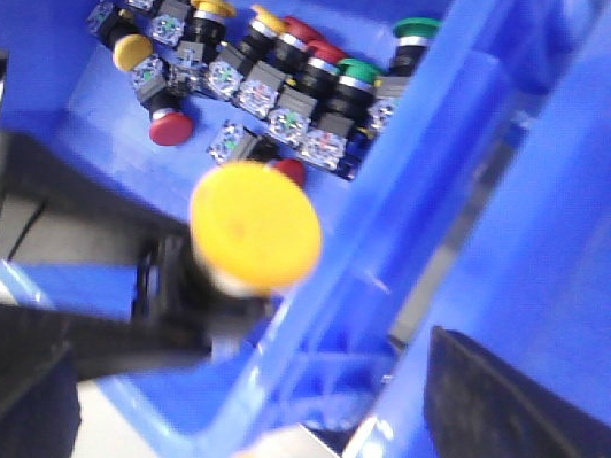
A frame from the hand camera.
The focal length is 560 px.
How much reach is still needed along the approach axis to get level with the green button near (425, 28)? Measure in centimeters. 28 centimeters in the pointing direction.
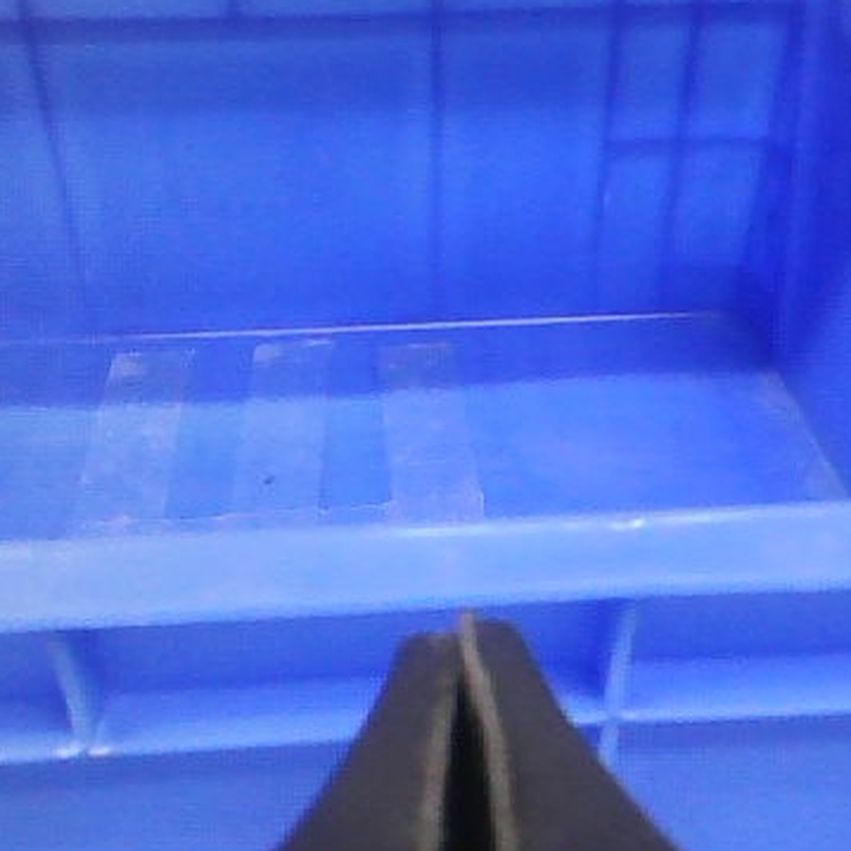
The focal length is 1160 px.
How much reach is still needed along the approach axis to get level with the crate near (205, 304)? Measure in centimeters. 34 centimeters in the pointing direction.
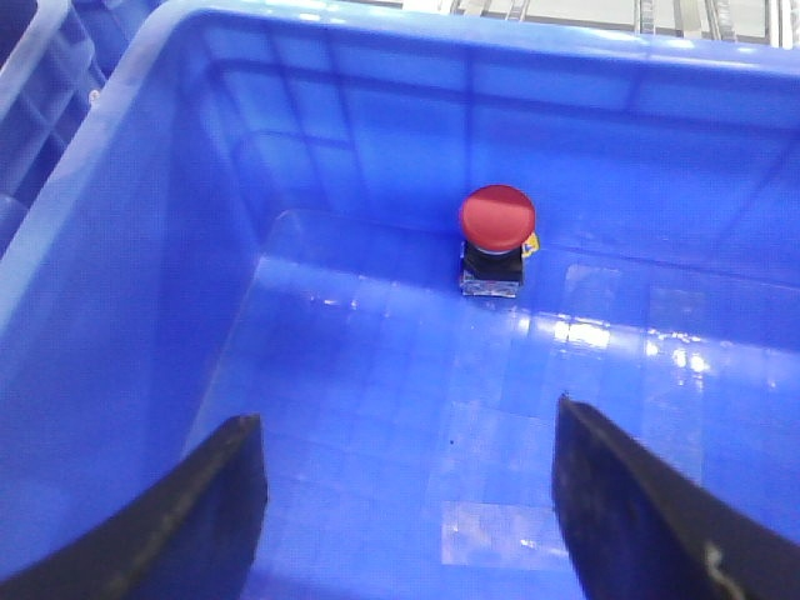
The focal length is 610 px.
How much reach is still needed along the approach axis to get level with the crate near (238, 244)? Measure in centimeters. 25 centimeters in the pointing direction.
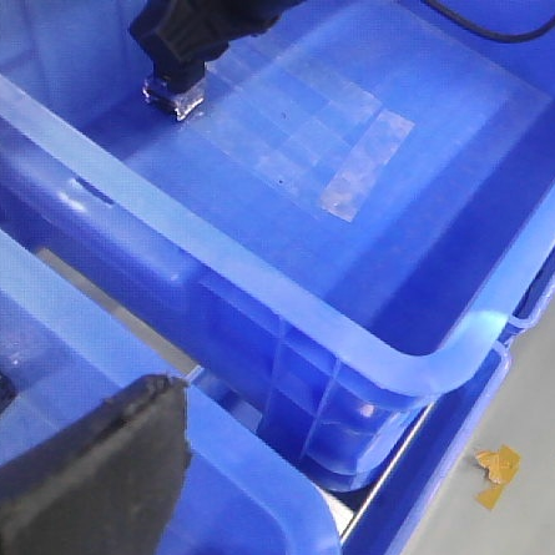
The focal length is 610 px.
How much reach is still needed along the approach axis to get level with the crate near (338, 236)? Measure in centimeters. 35 centimeters in the pointing direction.
